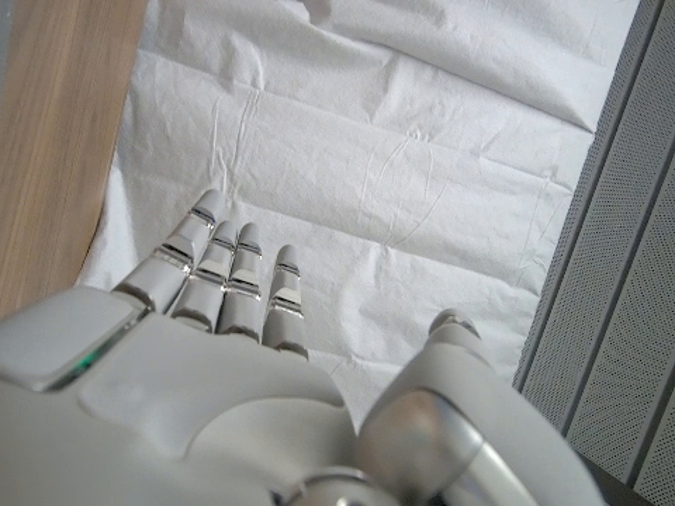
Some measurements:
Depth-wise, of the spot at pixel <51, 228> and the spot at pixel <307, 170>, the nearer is the spot at pixel <51, 228>.
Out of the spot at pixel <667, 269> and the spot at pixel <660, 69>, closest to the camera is the spot at pixel <667, 269>.
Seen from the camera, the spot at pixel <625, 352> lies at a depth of 1.11 m.
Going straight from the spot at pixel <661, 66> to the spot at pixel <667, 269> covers 0.70 m.
